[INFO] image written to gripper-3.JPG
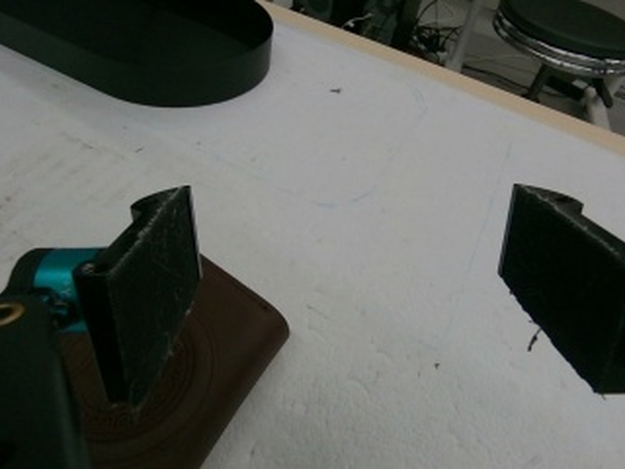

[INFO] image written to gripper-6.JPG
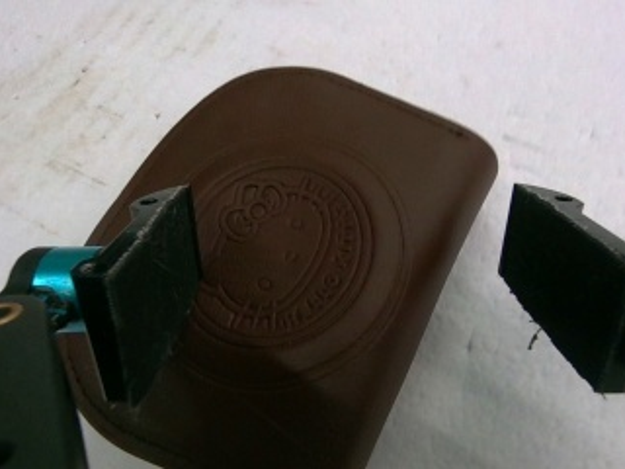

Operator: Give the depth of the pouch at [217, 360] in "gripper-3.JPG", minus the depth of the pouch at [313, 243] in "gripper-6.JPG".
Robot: 2.2in.
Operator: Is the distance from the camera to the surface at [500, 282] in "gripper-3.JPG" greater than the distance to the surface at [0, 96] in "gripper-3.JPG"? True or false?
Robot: False.
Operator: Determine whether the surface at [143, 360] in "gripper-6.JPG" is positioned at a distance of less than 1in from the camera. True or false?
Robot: False.
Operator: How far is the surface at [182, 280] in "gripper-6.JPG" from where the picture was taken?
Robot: ~3.1in.
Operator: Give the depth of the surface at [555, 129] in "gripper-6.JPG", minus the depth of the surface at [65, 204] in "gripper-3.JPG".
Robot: -3.5in.
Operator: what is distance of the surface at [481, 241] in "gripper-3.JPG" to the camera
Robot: ~9.9in.
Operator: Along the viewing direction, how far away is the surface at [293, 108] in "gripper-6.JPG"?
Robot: ~4.8in.
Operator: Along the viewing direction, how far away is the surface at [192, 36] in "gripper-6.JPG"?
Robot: ~7.0in.
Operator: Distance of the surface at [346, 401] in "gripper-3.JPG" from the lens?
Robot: ~7.0in.
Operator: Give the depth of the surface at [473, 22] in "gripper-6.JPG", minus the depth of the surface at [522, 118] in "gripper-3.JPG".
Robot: -7.6in.
